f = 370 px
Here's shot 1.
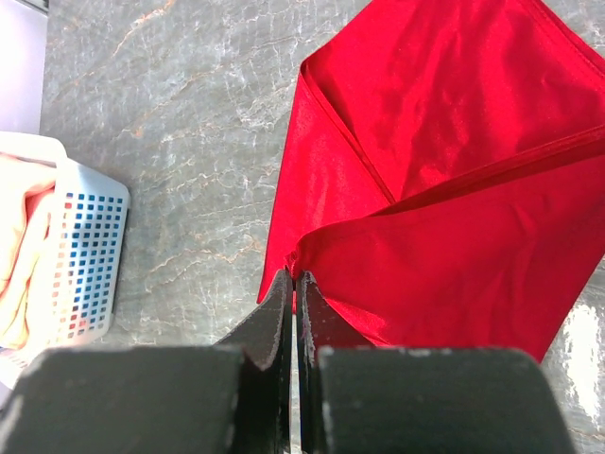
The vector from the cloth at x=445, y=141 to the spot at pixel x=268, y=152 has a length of 162 millimetres.
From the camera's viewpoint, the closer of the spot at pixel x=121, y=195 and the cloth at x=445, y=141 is the cloth at x=445, y=141.
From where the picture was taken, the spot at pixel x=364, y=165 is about 305 millimetres away.
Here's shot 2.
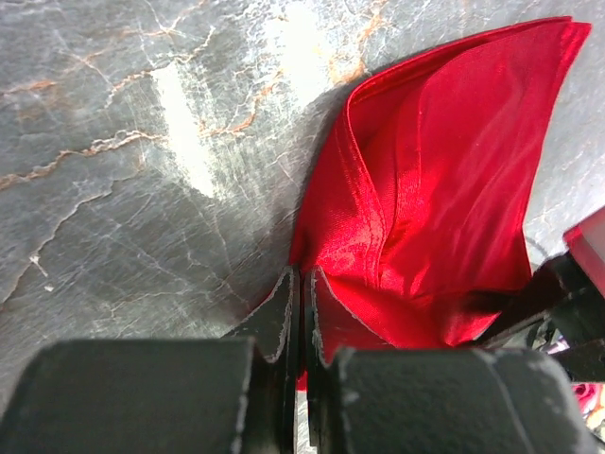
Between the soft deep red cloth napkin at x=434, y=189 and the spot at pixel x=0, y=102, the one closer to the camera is the spot at pixel x=0, y=102.
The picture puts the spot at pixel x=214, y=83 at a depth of 106 millimetres.
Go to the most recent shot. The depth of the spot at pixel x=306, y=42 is 119 millimetres.
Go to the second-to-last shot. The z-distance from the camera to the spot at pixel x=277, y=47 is 360 millimetres.
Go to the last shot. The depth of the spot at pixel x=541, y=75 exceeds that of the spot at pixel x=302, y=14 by 98 millimetres.
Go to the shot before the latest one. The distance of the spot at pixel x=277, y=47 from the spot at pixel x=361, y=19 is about 87 millimetres.
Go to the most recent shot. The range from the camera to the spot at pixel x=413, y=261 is 202 millimetres.
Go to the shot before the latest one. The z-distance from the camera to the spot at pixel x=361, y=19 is 316 millimetres.
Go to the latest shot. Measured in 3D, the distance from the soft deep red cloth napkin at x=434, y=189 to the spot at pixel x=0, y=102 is 173 millimetres.
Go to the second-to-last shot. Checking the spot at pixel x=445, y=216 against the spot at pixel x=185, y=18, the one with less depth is the spot at pixel x=445, y=216.
